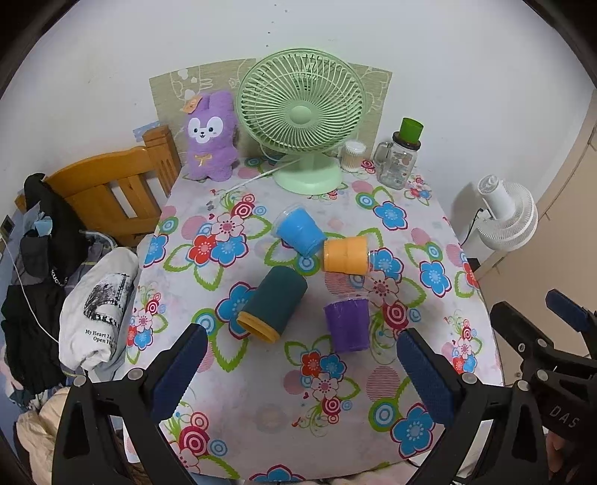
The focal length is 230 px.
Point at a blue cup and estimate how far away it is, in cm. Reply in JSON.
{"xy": [295, 226], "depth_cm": 39.1}
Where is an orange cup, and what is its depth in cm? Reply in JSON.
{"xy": [347, 254], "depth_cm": 36.7}
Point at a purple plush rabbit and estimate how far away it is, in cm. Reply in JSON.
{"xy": [212, 154], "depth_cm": 47.5}
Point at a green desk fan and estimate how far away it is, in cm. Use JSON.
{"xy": [299, 100], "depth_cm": 29.6}
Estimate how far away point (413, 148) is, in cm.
44.7
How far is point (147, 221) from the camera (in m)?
0.705
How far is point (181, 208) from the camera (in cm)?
48.4
